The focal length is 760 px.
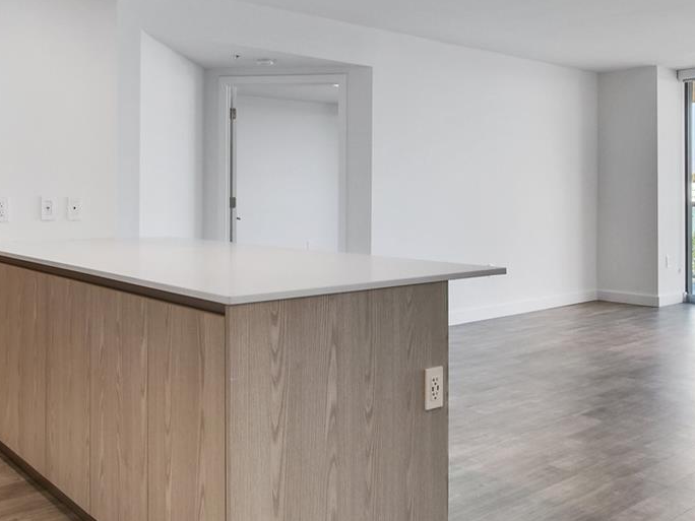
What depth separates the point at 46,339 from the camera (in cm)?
282

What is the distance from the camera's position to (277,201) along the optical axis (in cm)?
659

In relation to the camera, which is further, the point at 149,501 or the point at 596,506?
the point at 596,506

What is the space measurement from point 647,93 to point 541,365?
3847 millimetres

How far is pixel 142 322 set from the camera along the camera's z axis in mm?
2199

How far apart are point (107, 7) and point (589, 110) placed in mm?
5700

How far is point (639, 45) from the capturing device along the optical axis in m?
6.46

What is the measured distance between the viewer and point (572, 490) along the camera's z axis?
3.04 metres

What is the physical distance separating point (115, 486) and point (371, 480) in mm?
828

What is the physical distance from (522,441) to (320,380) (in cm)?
190

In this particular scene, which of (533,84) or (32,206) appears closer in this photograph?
(32,206)

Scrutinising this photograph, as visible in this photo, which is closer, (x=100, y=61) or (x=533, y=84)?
(x=100, y=61)

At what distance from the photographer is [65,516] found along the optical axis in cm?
281

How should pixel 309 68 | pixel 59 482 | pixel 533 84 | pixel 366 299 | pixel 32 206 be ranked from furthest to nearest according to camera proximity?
pixel 533 84
pixel 309 68
pixel 32 206
pixel 59 482
pixel 366 299

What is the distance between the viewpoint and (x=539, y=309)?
24.5 ft

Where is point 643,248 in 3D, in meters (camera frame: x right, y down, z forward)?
(3.02, -0.15, 7.80)

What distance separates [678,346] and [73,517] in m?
4.53

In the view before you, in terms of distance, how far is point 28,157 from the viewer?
11.6ft

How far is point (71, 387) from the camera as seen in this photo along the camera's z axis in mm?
2651

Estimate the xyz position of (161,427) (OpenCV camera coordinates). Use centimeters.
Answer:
(-51, 44, 214)

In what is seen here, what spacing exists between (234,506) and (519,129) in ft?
19.4

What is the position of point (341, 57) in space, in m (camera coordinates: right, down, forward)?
(-0.04, -1.55, 5.66)

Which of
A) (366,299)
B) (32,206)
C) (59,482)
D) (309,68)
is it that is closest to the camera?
(366,299)
